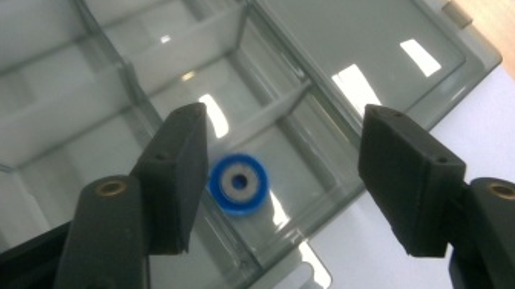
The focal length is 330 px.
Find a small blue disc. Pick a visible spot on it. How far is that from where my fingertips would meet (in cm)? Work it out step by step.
Where the fingertips would meet: at (280, 124), depth ≈ 11.2 cm
Small blue disc: at (239, 185), depth ≈ 15.8 cm
Forward = object depth - fingertip depth = 15.8 - 11.2 = 4.6 cm
Right of the fingertips ≈ -1.5 cm
Down from the fingertips ≈ 3.2 cm
Total distance = √(forward² + right² + down²) = √(4.6² + (-1.5)² + 3.2²) = 5.8 cm
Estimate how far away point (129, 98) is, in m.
0.16
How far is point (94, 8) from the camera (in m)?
0.17
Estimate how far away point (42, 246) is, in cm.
5.9
